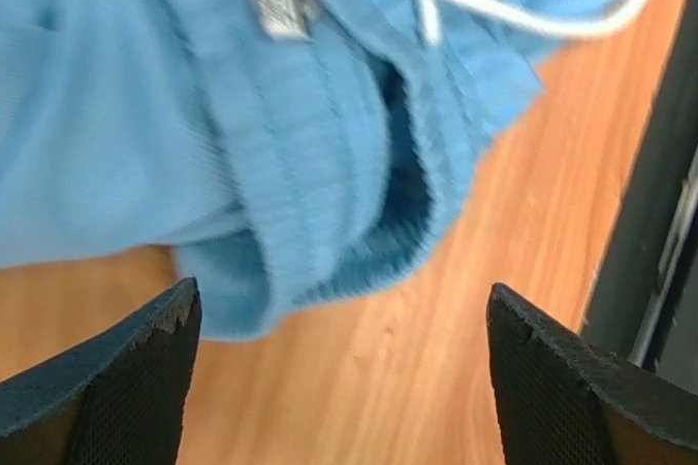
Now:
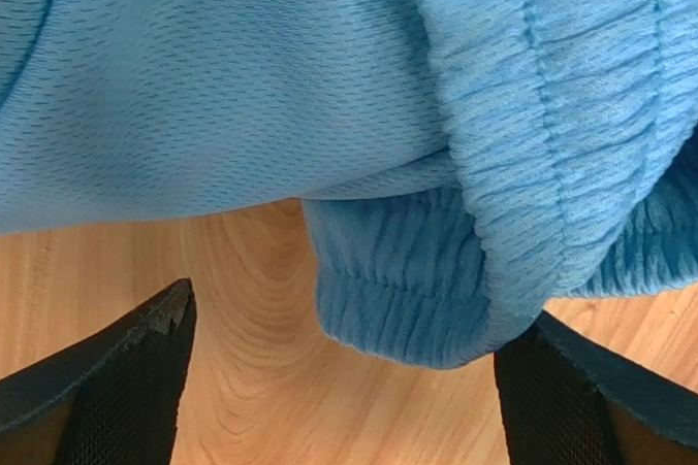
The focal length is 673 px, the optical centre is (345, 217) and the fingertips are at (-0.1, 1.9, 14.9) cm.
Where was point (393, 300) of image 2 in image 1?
[232, 306]
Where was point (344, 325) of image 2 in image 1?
[209, 326]
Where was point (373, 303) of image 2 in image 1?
[220, 303]
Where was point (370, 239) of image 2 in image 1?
[213, 268]
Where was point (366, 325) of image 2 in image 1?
[217, 318]
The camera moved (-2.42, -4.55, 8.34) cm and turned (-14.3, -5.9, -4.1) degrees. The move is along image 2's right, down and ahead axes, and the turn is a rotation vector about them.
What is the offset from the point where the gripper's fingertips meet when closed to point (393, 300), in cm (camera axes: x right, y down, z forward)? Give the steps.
Same point in image 1: (232, 306)
Lens distortion: small
With the camera's turn undone = (232, 306) rotated by (14.3, 5.9, 4.1) degrees = (303, 131)
Disparity in y = 131 - 300 = -169 px
Pixels from centre = 131 - 217 = -86 px
Depth = (focal length * move down - pixels from centre * move ahead) / disparity = (673 * (-4.55) - (-86) * 8.34) / (-169) = (-3062.15 - (-717.24)) / (-169) = -2344.91 / (-169) = 13.9 cm
Right of the camera = (x - centre x) * depth / focal length = (393 - 345) * 13.9 / 673 = 1.0 cm
Down from the camera = (y - centre y) * depth / focal length = (300 - 217) * 13.9 / 673 = 1.7 cm
Offset = (right, down, depth) - fingertips = (1.0, 1.7, 13.9) - (-0.1, 1.9, 14.9) = (1.1, -0.2, -1.0) cm
Is that point where the fingertips would close? yes
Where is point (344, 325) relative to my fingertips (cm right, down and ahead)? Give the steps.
Same point in image 1: (209, 326)
Lens distortion: small
With the camera's turn undone = (209, 326) rotated by (14.3, 5.9, 4.1) degrees = (280, 149)
Disparity in y = 149 - 325 = -176 px
Pixels from centre = 149 - 217 = -68 px
Depth = (focal length * move down - pixels from centre * move ahead) / disparity = (673 * (-4.55) - (-68) * 8.34) / (-176) = (-3062.15 - (-567.12)) / (-176) = -2495.03 / (-176) = 14.2 cm
Right of the camera = (x - centre x) * depth / focal length = (344 - 345) * 14.2 / 673 = 0.0 cm
Down from the camera = (y - centre y) * depth / focal length = (325 - 217) * 14.2 / 673 = 2.3 cm
Offset = (right, down, depth) - fingertips = (0.0, 2.3, 14.2) - (-0.1, 1.9, 14.9) = (0.1, 0.4, -0.7) cm
Is that point where the fingertips would close? yes
